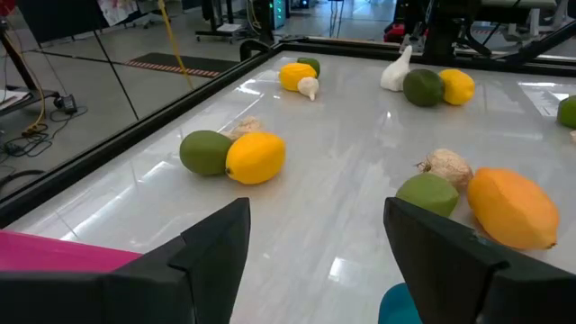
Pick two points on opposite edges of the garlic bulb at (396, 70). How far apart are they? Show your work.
Actual span ≈ 8.1 cm
Edge pixels: (389, 89), (406, 47)
Apparent span = √((406 − 389)² + (89 − 47)²) = 45 px
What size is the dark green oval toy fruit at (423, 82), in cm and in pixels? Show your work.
Actual span ≈ 5.6 cm
Edge pixels: (423, 69), (423, 106)
Apparent span = 106 − 69 = 37 px
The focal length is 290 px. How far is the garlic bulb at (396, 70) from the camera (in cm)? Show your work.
Depth = focal length × actual span / apparent span = 290 × 8.1 / 45 = 52.2 cm
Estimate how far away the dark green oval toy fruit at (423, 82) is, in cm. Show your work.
Depth = focal length × actual span / apparent span = 290 × 5.6 / 37 = 43.9 cm
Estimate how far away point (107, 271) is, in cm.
16.2
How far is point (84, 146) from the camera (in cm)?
193.3
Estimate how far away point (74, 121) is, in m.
2.227
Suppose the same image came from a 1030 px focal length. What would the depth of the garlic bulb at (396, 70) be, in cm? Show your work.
Depth = focal length × actual span / apparent span = 1030 × 8.1 / 45 = 185.4 cm
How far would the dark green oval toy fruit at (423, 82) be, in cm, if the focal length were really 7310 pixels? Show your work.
Depth = focal length × actual span / apparent span = 7310 × 5.6 / 37 = 1106.4 cm
